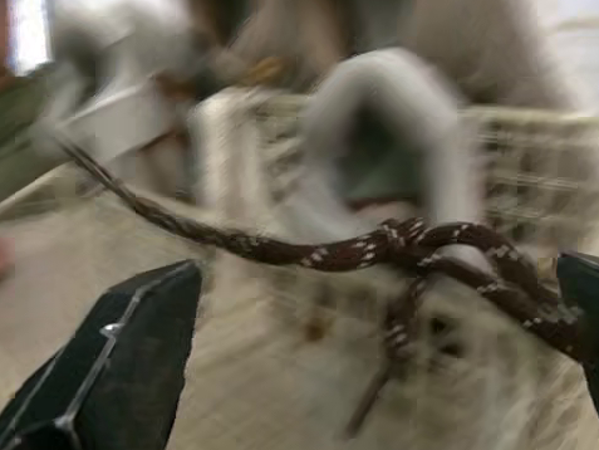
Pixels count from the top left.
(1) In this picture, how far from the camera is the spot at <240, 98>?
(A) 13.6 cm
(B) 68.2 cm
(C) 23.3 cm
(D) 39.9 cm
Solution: C
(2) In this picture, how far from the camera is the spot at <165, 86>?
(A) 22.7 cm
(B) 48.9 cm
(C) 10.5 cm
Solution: A
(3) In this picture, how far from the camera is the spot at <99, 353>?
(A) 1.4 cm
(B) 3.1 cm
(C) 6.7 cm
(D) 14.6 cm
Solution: C
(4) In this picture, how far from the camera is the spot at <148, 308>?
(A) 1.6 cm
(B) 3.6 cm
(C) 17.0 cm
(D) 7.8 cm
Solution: D
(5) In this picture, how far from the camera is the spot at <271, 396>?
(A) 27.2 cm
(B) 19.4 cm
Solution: A
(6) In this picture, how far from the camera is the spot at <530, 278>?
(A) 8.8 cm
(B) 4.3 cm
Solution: A
